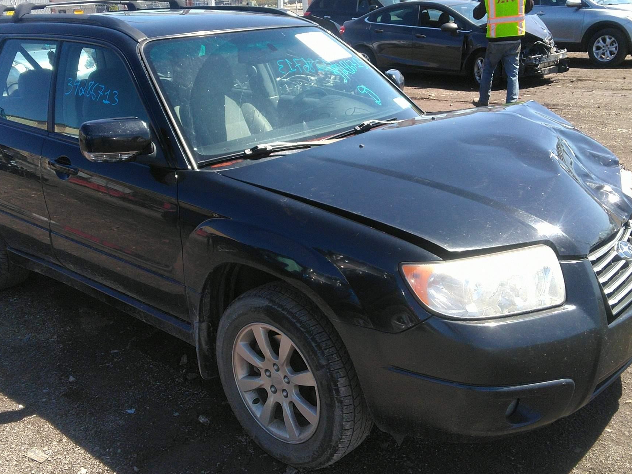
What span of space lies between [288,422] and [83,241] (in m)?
1.63

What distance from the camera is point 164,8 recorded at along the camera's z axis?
4.64 meters

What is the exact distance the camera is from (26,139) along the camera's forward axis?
391cm

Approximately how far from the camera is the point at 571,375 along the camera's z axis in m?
2.43

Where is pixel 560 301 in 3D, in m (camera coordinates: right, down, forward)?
(0.85, 0.22, 2.44)

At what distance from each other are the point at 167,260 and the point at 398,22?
10932 mm

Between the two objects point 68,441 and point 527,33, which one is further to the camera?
point 527,33

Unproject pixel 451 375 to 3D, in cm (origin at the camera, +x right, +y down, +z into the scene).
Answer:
(45, 46, 232)

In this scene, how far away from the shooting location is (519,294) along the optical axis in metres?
2.40

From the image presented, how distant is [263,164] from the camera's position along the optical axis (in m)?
2.98

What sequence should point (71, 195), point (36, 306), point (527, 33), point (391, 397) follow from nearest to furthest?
point (391, 397)
point (71, 195)
point (36, 306)
point (527, 33)

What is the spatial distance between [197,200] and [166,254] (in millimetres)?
378

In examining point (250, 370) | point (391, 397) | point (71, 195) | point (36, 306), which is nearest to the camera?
point (391, 397)

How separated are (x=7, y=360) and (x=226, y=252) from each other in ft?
6.41

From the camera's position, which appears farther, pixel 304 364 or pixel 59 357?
pixel 59 357

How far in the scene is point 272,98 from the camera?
3.49m

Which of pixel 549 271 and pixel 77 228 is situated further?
pixel 77 228

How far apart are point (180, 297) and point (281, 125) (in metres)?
0.99

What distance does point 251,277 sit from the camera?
9.75 feet

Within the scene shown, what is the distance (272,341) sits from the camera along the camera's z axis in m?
2.80

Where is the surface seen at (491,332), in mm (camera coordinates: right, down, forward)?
(585, 318, 2318)

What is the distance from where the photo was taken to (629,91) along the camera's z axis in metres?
11.2

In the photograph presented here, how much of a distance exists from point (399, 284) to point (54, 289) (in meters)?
3.39
